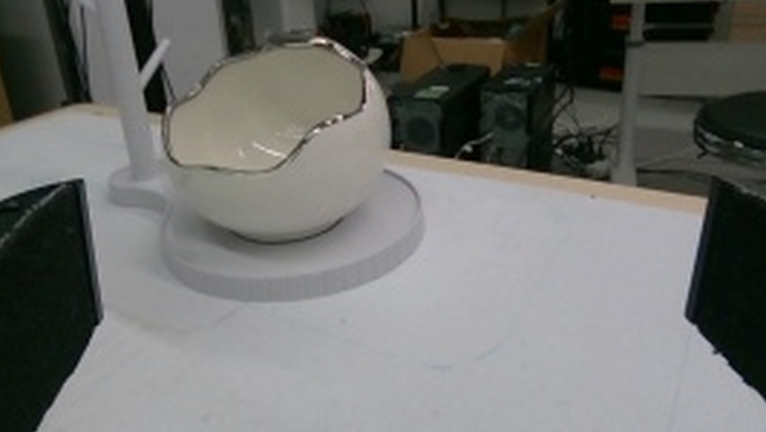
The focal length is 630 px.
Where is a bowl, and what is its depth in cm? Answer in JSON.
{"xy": [277, 131], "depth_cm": 41.2}
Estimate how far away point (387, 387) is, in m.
0.27
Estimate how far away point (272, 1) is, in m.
3.20
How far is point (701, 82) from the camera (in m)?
1.64
